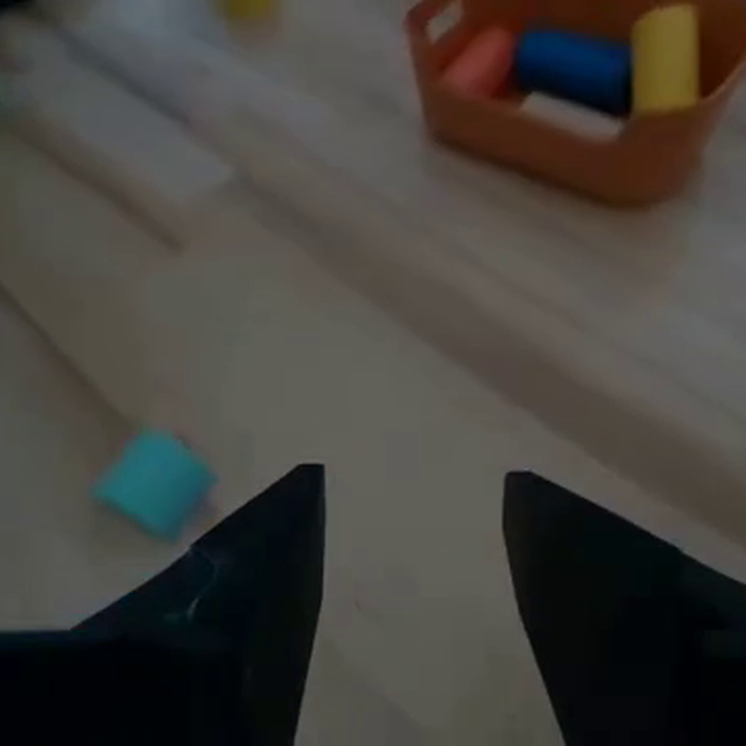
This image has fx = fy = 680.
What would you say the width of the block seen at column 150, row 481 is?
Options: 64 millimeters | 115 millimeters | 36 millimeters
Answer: 36 millimeters
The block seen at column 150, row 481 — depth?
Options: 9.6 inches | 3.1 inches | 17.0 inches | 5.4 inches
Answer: 9.6 inches
